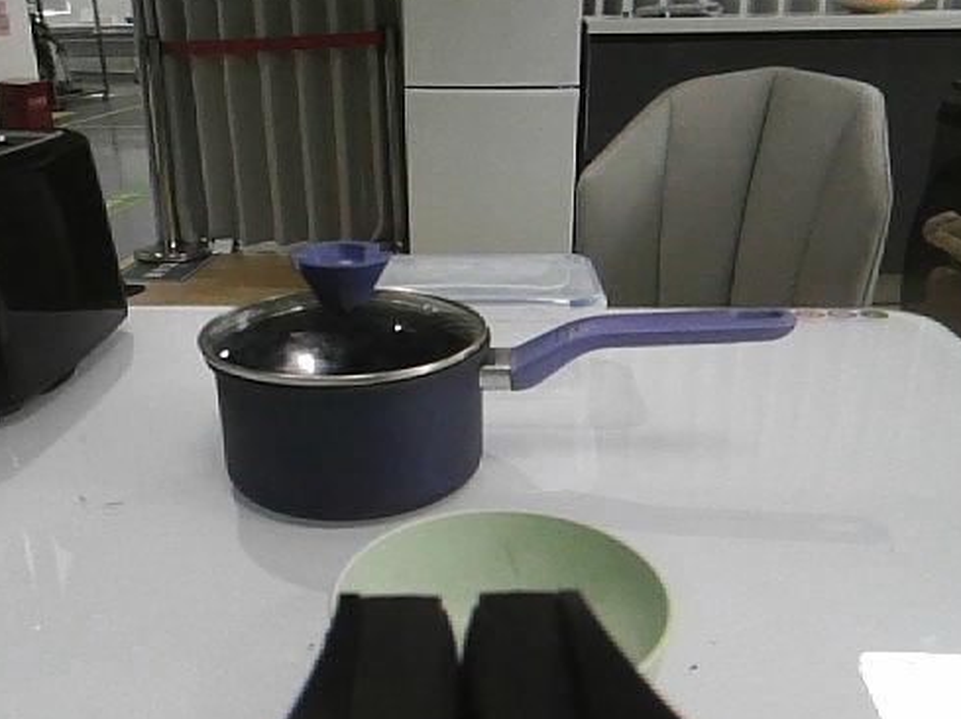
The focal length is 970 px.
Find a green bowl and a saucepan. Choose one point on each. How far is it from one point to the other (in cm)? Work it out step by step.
Green bowl: pixel (462, 554), depth ≈ 44.5 cm
Saucepan: pixel (350, 382), depth ≈ 51.9 cm
Gap in the image plane ≈ 10.0 cm
Depth gap = 51.9 − 44.5 = 7.4 cm
Straight-line distance = √(gap in the image plane² + depth gap²) = √(10.0² + 7.4²) = 12.4 cm
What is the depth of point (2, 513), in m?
0.57
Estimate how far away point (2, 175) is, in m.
0.68
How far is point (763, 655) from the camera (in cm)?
44.0
